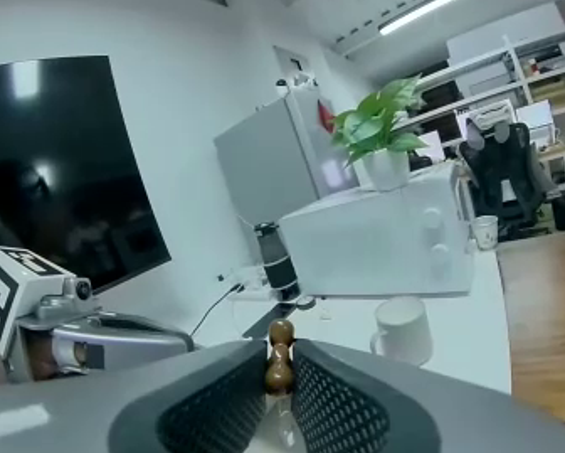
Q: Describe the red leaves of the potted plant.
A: The potted plant's leaves are green, not red.
Q: Which is closer to the camera if you compare the mug seen at [401, 330] and the surface at [316, 251]? Reply in plain English.
A: The mug seen at [401, 330] is closer.
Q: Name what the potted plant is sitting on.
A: A white box-shaped appliance
Q: What depth would a depth sensor at the camera report for the surface at [111, 246]? A rough figure will do. Reply in plain English.
A: 619 mm from the camera.
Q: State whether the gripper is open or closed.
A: The gripper is closed around a brown, rounded object.
